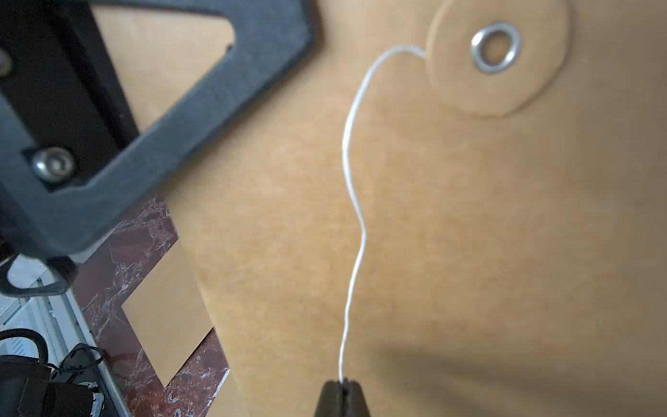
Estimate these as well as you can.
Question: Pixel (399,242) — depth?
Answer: Roughly 0.086 m

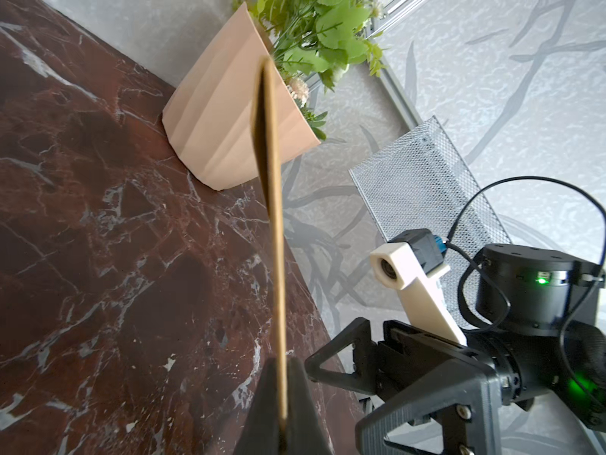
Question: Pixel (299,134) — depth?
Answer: Roughly 0.344 m

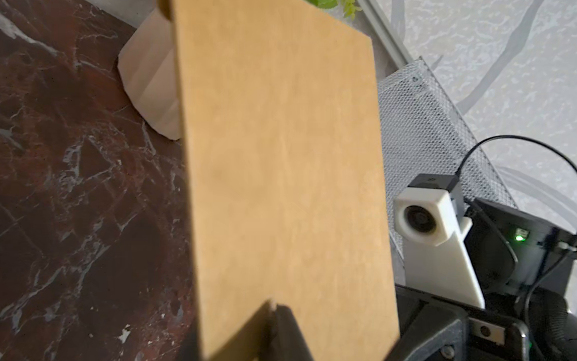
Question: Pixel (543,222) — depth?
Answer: Roughly 0.306 m

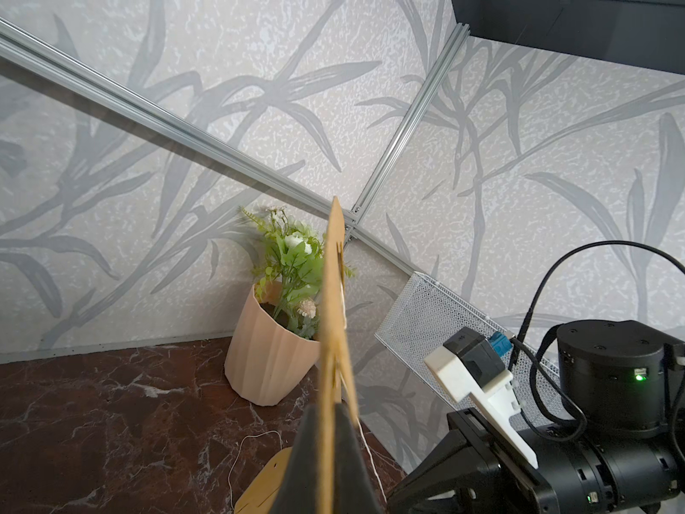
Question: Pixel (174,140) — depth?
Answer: Roughly 0.442 m

